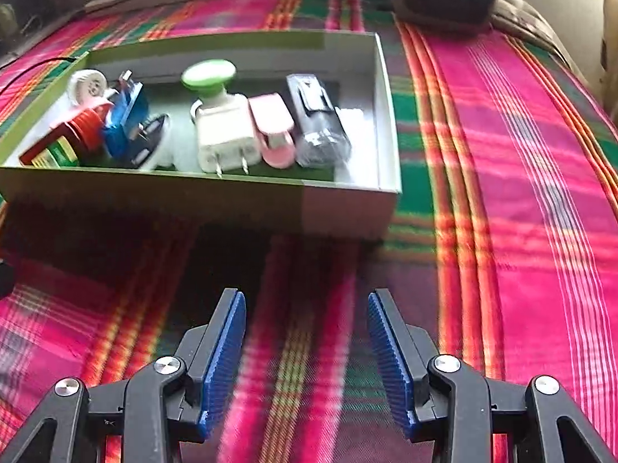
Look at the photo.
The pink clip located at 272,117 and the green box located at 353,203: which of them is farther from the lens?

pink clip

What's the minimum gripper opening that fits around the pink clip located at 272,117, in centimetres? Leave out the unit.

1.8

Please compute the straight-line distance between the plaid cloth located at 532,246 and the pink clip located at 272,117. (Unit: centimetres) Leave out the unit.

15.2

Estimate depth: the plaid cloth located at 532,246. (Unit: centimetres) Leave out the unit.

15.1

